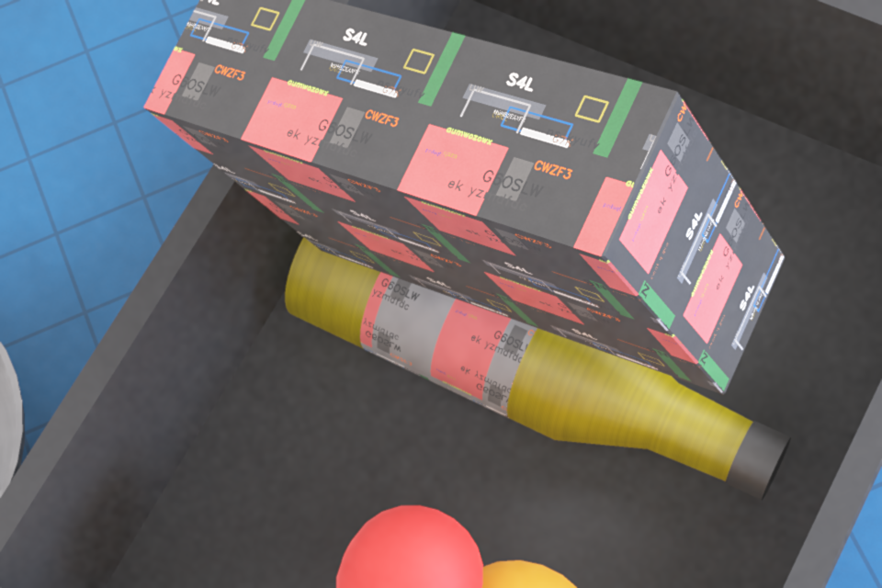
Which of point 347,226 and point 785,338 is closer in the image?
point 347,226

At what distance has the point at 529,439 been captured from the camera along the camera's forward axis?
2.644 ft

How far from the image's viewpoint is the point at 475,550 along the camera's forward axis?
68.3cm

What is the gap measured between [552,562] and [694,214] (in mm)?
230

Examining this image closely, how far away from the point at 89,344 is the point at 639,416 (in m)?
0.275

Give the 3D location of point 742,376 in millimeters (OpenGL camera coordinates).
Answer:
(139, -38, -807)

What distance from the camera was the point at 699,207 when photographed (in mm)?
612

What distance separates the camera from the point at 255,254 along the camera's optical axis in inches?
31.33

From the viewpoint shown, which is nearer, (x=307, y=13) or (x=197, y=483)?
(x=307, y=13)

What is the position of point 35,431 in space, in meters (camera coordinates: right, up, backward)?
(-0.193, -0.065, -0.836)

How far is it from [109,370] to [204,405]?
4.27 inches

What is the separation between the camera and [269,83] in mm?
645

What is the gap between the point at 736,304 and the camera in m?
0.667

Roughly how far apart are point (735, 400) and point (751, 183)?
111mm

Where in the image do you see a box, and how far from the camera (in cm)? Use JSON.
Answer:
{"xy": [480, 175], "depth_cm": 59.2}

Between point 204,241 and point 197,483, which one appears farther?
point 197,483

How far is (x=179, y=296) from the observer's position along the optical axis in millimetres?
739

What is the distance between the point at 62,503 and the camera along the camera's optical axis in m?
0.719
